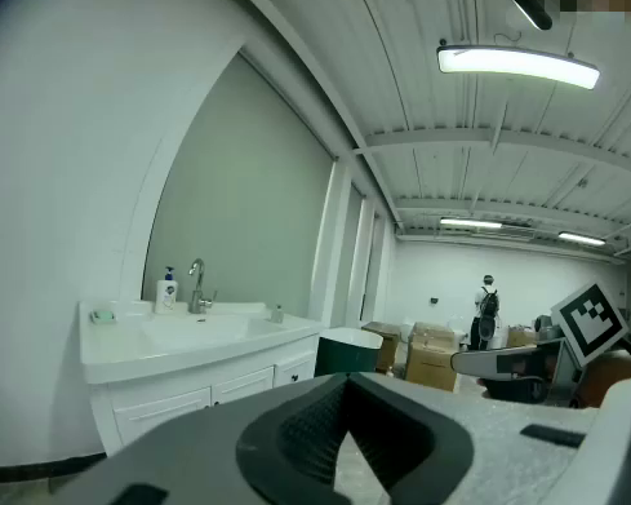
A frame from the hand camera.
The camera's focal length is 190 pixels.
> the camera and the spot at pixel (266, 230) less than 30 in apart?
no
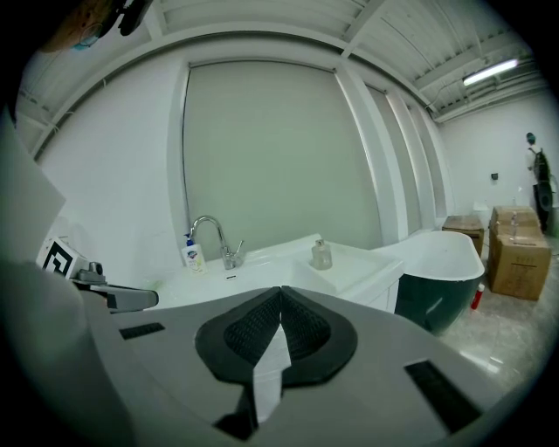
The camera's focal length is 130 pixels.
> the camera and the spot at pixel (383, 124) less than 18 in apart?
no
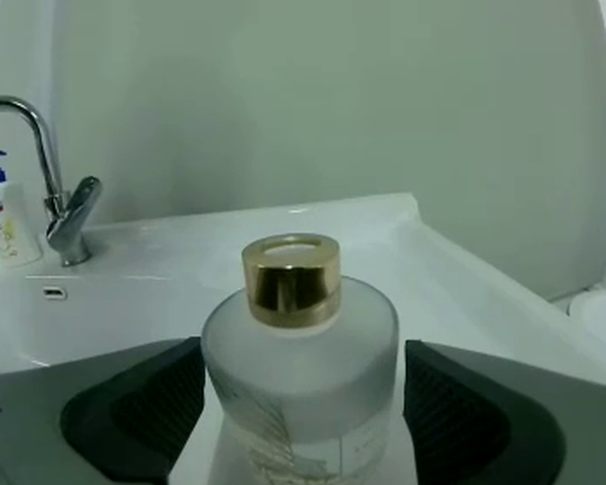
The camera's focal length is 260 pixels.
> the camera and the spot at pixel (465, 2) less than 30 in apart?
yes
